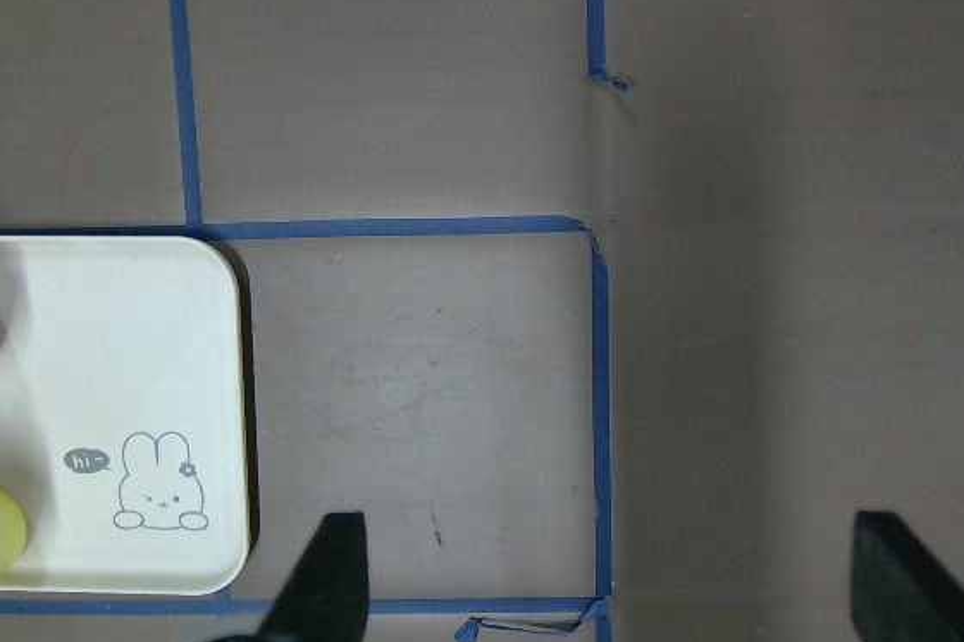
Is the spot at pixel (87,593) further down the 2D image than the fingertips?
yes

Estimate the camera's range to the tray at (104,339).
about 48.1 centimeters

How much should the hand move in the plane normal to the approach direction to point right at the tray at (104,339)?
left 28.7 centimeters and down 3.8 centimeters

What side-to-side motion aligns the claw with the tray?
left 28.7 centimeters

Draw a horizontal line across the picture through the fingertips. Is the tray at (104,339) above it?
yes

